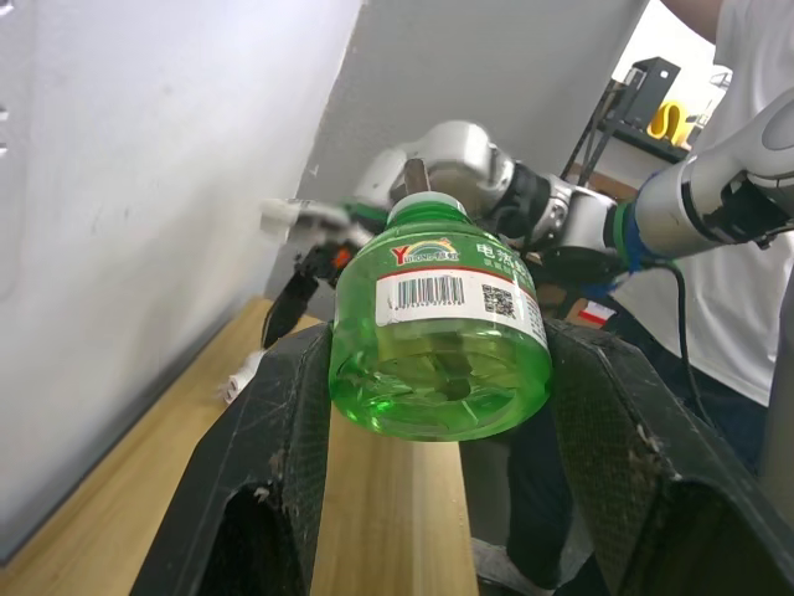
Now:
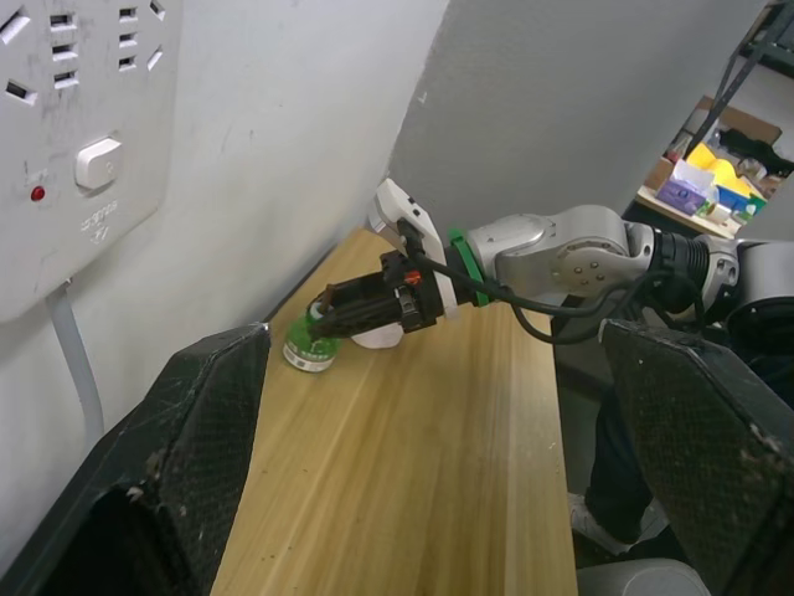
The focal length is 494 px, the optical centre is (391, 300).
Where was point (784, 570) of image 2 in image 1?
on the gripper
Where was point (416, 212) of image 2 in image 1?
moved
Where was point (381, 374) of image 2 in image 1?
hidden
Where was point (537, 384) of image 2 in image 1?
hidden
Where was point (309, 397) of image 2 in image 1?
hidden
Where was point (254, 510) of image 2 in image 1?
out of view
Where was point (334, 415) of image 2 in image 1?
hidden
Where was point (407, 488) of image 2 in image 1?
hidden
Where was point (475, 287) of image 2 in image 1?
moved
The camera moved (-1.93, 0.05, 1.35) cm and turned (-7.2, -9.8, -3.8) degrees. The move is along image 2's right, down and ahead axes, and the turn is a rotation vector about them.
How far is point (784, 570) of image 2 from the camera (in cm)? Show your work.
Same point in image 1: it moves with the camera, so can't triangulate
Depth ~ 5.9 cm
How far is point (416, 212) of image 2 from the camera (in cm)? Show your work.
Same point in image 1: it moved, so can't triangulate
Depth ~ 33.9 cm
